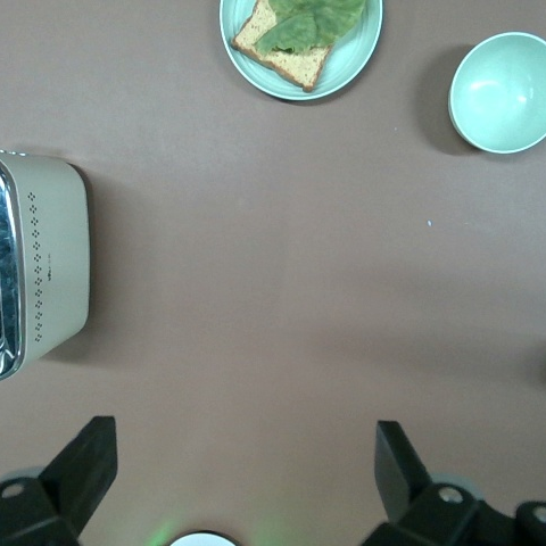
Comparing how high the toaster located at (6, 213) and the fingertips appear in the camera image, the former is higher.
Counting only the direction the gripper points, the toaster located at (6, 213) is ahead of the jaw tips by 28.3 centimeters.
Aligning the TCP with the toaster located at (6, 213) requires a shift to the left.
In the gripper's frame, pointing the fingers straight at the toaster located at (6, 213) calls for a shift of 25.9 centimeters left and 10.3 centimeters up.
